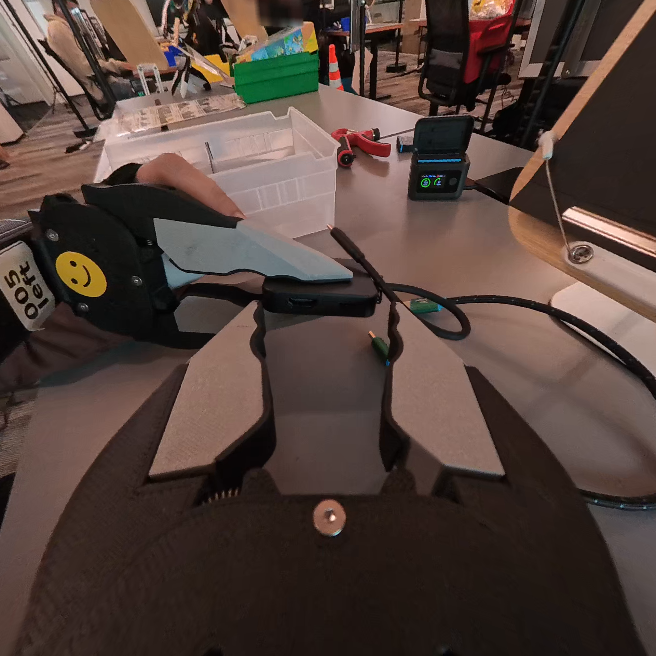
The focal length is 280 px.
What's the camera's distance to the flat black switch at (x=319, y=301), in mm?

~140 millimetres.

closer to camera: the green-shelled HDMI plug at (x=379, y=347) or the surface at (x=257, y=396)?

The surface at (x=257, y=396).

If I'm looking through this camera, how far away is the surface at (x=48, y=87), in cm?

~454.8 centimetres.

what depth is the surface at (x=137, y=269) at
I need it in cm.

~14.5 centimetres.

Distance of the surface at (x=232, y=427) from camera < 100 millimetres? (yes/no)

Yes.

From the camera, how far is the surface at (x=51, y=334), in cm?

~23.2 centimetres.

